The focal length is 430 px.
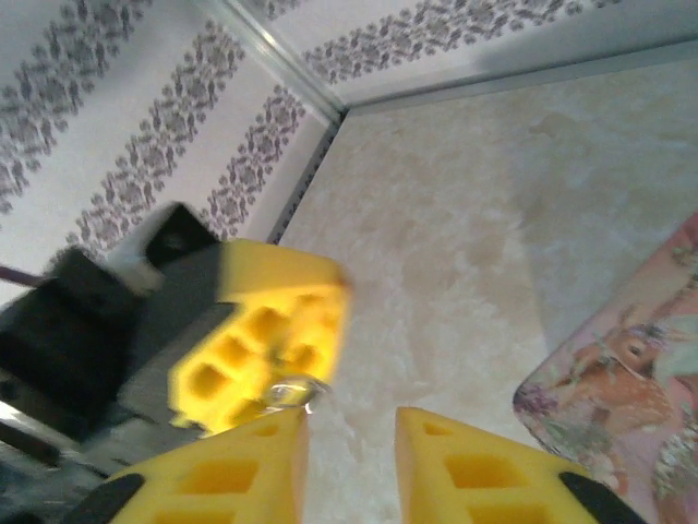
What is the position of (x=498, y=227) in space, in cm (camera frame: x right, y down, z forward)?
(14.1, -3.7, 40.4)

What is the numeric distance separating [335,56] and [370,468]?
56.3 centimetres

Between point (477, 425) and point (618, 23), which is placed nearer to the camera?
point (477, 425)

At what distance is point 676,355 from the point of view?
197 mm

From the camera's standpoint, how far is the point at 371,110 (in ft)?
2.20

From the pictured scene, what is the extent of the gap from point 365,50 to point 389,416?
48.7 centimetres

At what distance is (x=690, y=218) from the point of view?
22.0cm

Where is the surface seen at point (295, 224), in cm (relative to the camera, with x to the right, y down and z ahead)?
(-8.3, -6.5, 65.7)

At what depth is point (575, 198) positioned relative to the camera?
365 mm

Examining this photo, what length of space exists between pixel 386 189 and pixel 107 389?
0.45m

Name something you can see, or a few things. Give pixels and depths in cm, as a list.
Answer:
- key (292, 391): 13.7 cm

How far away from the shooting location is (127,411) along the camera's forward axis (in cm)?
11.8

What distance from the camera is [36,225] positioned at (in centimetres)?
53.0

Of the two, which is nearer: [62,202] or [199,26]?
[62,202]

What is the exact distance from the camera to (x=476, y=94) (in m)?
0.52

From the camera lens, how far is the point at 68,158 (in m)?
0.54

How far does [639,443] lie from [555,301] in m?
0.16
